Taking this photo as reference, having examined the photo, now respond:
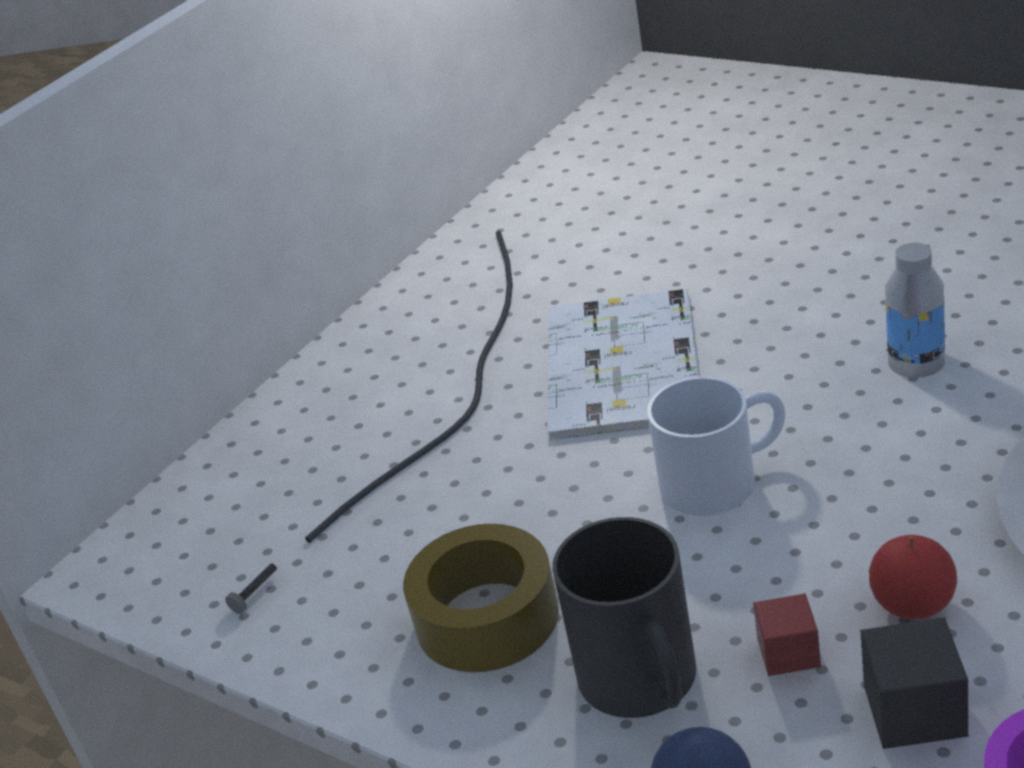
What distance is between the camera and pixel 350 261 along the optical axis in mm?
1587

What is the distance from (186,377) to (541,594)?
465 millimetres

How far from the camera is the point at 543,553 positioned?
116.7 cm

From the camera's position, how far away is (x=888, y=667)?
3.291ft

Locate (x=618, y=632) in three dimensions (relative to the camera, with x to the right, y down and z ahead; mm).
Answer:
(72, 169, 1032)

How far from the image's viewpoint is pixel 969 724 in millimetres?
1026

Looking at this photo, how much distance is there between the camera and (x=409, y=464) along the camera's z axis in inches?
53.60

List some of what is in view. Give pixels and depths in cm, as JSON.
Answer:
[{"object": "mug", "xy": [711, 457], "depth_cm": 120.5}]

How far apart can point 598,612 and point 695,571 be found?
7.38 inches

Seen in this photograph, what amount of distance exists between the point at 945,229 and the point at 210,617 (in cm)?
81.2

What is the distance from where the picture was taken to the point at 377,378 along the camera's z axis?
1485 millimetres

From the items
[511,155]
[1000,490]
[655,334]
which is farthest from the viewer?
[511,155]

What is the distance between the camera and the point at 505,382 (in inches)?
56.75

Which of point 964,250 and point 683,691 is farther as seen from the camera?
point 964,250

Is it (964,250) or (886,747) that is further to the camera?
(964,250)

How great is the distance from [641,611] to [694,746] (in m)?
0.100

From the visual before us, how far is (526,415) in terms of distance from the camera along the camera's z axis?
1394 mm

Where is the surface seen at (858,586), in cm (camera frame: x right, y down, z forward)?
(26.2, 15.3, 114.7)
